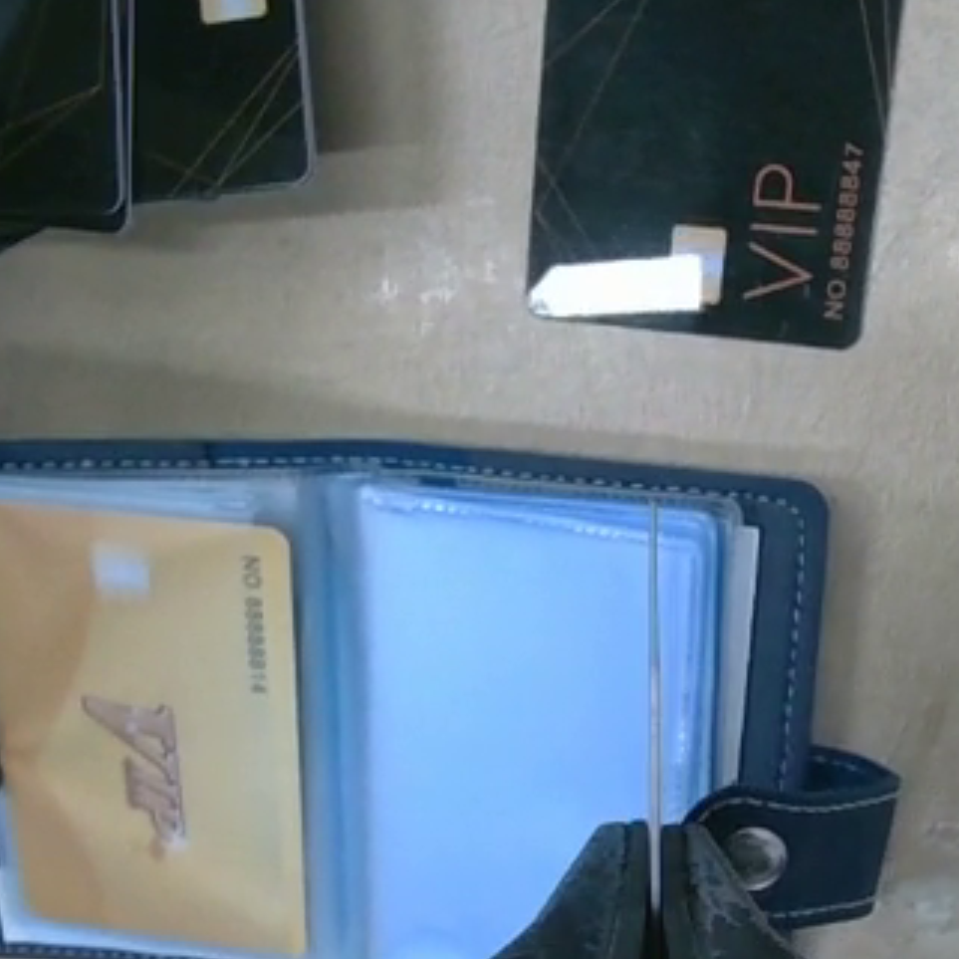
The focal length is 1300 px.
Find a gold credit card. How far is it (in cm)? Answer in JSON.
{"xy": [135, 625], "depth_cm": 20.8}
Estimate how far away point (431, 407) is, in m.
0.21
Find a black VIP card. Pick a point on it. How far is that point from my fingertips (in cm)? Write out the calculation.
Where the fingertips would meet: at (658, 866), depth ~ 14.8 cm
Black VIP card: at (727, 4), depth ~ 18.7 cm
Ahead = object depth - fingertip depth = 18.7 - 14.8 = 3.9 cm
Right of the fingertips ~ 0.9 cm
Down from the fingertips ~ -11.8 cm
Total distance = sqrt(ahead**2 + right**2 + down**2) = sqrt(3.9**2 + 0.9**2 + (-11.8)**2) = 12.5 cm
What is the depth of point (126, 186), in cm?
19.5
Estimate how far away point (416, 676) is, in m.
0.20
